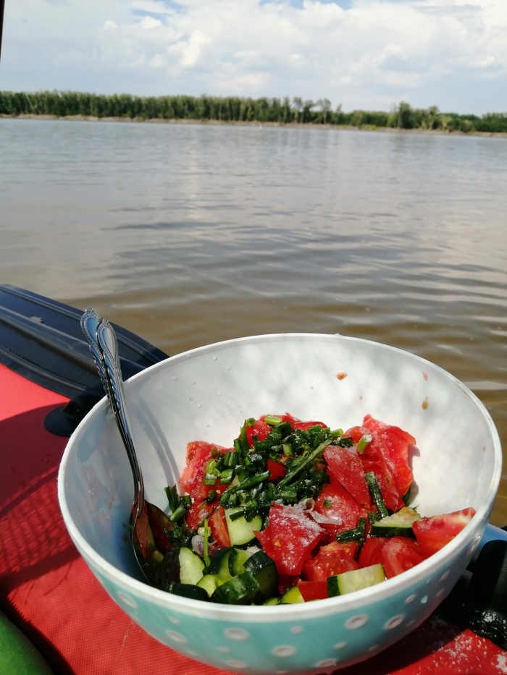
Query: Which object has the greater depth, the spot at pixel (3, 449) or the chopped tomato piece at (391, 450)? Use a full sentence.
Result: Of the spot at pixel (3, 449) and the chopped tomato piece at (391, 450), the camera is farther from the spot at pixel (3, 449).
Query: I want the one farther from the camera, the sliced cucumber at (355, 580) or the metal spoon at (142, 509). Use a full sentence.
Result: Between the sliced cucumber at (355, 580) and the metal spoon at (142, 509), the more distant from the lens is the metal spoon.
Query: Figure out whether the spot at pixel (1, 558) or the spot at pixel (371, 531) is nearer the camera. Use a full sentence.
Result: Of the spot at pixel (371, 531) and the spot at pixel (1, 558), the lower depth value goes to the spot at pixel (371, 531).
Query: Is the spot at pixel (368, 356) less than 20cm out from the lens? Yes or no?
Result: no
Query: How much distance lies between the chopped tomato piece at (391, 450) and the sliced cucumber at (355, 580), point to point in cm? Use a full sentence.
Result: The vector from the chopped tomato piece at (391, 450) to the sliced cucumber at (355, 580) has a length of 9.8cm.
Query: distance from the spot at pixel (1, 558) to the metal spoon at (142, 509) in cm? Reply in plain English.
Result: Straight-line distance, the spot at pixel (1, 558) to the metal spoon at (142, 509): 8.4cm.
